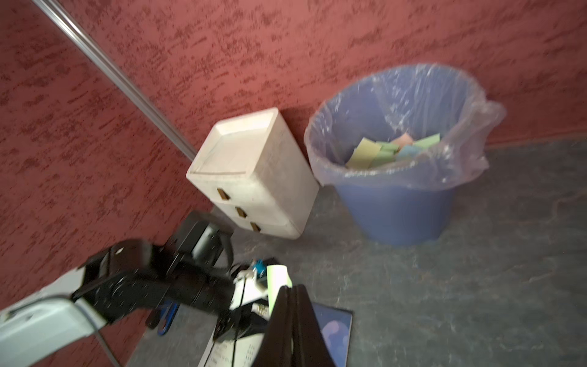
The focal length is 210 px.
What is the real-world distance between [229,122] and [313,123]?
0.34m

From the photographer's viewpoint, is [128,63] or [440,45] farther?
[128,63]

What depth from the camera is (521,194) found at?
40.8cm

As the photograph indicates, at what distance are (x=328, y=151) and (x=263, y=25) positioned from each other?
12.54 inches

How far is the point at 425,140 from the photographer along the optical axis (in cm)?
41.4

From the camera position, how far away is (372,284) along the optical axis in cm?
43.0

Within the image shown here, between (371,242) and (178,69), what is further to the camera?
(178,69)

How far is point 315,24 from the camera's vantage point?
0.44 m

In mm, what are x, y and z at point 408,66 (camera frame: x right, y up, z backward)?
(213, 190, -368)

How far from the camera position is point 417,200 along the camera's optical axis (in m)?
0.30

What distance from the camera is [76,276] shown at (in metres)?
0.24

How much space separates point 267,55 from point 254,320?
0.54 m

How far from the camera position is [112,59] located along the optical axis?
69.2cm

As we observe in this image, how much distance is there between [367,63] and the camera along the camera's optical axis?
18.31 inches

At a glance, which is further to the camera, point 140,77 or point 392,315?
point 140,77

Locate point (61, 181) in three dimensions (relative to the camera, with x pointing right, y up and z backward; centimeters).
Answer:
(-63.0, -0.2, -56.7)

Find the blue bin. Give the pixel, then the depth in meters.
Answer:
(396, 213), 0.332 meters

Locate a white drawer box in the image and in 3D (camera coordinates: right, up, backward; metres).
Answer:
(250,178), at (-0.084, 0.005, -0.445)

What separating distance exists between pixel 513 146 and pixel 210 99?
831 millimetres

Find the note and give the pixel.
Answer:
[278,279]
